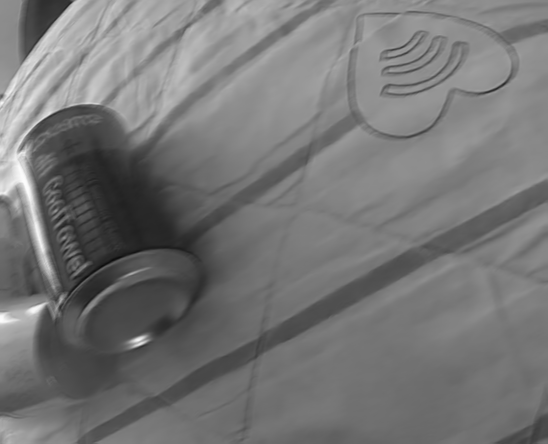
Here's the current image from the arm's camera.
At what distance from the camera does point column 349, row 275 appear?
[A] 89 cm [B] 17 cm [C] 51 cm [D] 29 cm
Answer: B
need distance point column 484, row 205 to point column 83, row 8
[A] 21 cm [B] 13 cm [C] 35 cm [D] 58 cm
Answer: C
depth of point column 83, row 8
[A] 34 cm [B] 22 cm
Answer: A
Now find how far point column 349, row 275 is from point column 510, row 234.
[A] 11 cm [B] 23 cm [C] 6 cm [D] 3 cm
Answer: C
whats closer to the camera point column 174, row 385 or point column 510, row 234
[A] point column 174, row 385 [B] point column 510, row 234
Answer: B
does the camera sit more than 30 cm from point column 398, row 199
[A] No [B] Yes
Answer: A
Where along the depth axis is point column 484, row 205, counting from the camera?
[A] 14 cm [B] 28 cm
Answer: A
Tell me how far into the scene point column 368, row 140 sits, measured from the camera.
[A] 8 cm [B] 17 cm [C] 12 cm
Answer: B
